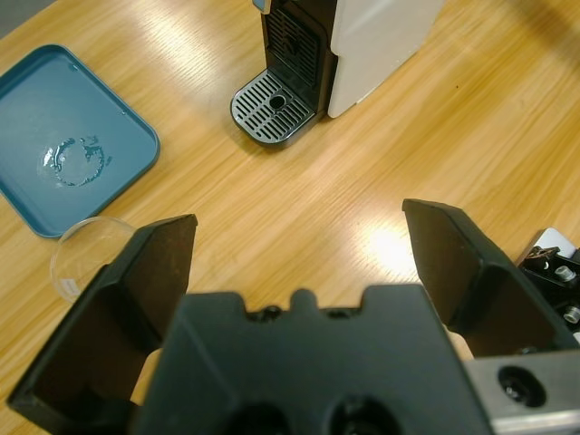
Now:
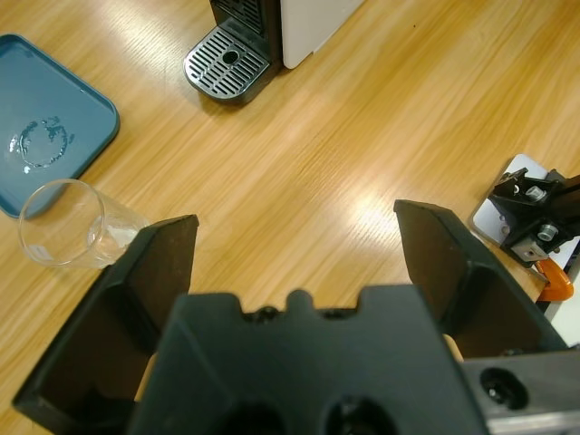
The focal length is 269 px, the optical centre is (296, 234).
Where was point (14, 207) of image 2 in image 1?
[40, 222]
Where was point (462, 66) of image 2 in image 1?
[500, 132]
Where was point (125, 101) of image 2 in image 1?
[167, 129]
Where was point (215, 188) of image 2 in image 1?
[246, 227]
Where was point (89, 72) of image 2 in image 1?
[133, 95]
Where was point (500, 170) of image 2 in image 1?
[530, 242]
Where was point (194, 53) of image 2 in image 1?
[242, 94]
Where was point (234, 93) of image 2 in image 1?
[277, 139]
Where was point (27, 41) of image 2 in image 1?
[72, 53]
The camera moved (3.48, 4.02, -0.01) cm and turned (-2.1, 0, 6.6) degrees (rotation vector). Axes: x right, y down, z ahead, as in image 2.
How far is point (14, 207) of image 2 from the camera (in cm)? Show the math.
Match in image 1: (40, 222)
Lens distortion: too large to triangulate
Depth ~ 29.6 cm
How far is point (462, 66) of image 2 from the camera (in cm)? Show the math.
Match in image 1: (500, 132)
Lens distortion: small
With the camera's turn undone = (500, 132) rotated by (2.1, 0, -6.6) degrees = (489, 97)
Parallax in y = 97 - 66 = 31 px
Pixels from centre = 97 - 234 = -137 px
Depth = (focal length * move down - pixels from centre * move ahead) / parallax = (269 * 4.02 - (-137) * (-0.01)) / 31 = (1081.38 - 1.37) / 31 = 1080.01 / 31 = 34.8 cm
